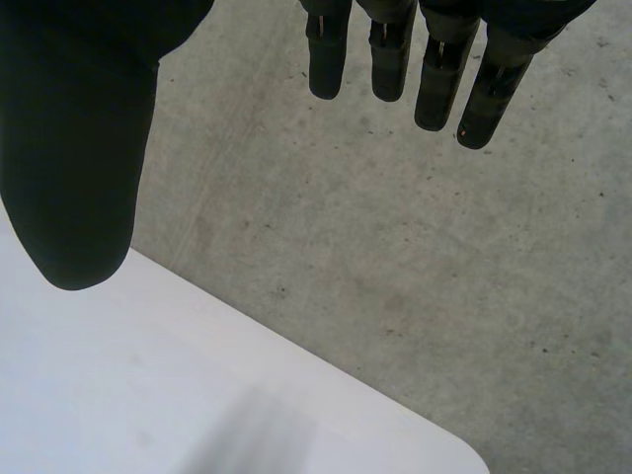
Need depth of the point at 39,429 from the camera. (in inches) 13.3 in
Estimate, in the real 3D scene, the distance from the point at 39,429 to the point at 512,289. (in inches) 25.3 in
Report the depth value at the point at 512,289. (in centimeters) 63.3 cm
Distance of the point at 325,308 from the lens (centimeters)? 69.5 cm
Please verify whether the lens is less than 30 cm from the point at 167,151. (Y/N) N
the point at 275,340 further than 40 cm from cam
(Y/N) Y
